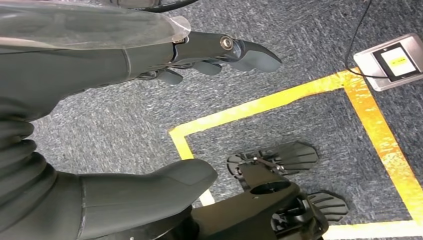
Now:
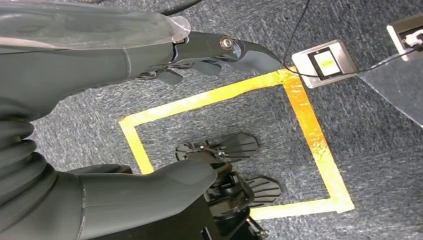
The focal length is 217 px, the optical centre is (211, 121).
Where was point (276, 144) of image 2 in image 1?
[338, 155]
